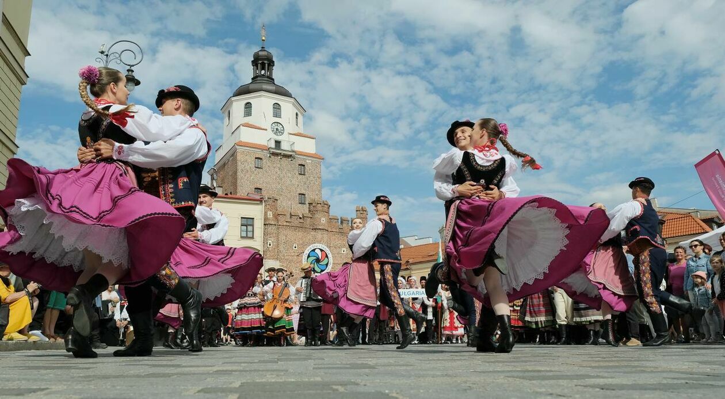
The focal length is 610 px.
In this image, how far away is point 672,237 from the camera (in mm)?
36375

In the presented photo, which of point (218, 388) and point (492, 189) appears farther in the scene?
point (492, 189)

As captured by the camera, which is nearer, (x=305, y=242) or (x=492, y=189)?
(x=492, y=189)

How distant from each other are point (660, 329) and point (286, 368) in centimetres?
494

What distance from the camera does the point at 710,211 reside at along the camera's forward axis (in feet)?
156

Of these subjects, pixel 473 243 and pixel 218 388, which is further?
pixel 473 243

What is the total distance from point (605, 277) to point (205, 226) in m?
4.73

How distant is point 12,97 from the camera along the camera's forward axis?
16047 mm

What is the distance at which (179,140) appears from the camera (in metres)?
4.26

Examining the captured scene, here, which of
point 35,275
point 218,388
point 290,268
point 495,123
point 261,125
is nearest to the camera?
point 218,388

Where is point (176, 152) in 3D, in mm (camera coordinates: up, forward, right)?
(321, 4219, -1282)

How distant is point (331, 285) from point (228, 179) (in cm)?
4998

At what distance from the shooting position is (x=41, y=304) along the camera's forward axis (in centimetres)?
955

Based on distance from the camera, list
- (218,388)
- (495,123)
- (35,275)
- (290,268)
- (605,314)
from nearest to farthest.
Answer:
(218,388), (35,275), (495,123), (605,314), (290,268)

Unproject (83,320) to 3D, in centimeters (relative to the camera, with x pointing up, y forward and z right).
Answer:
(-75, 379, -173)

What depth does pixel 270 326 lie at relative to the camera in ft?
40.7

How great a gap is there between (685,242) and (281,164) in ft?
152

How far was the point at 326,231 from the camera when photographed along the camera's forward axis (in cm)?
5003

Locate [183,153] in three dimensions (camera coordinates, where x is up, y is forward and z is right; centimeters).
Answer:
(32, 428, -125)

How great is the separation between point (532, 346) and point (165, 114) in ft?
17.8

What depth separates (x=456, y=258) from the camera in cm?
462

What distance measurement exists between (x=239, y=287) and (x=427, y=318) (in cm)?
982

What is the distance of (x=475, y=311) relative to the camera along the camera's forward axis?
7809mm
